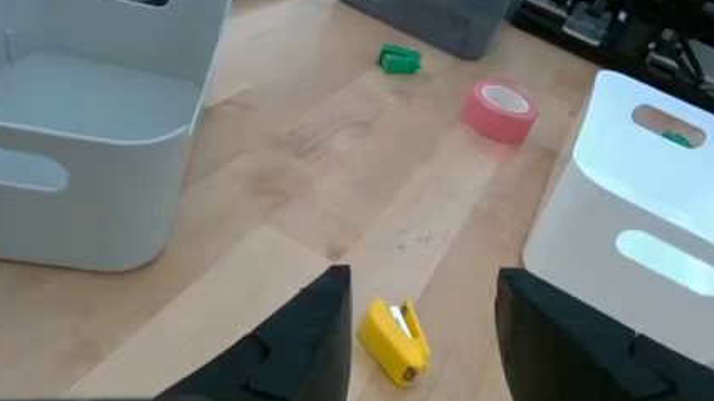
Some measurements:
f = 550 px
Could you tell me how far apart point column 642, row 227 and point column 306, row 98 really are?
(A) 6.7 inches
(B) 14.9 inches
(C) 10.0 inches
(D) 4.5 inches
C
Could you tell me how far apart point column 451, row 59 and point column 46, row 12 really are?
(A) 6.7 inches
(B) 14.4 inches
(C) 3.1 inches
B
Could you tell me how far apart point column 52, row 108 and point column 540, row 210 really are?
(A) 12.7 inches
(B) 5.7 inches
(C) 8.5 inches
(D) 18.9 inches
A
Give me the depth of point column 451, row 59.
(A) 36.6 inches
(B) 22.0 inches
B
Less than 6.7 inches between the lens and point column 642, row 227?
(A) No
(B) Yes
A
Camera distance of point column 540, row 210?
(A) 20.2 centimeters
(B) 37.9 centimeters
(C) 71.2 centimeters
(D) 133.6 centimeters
B
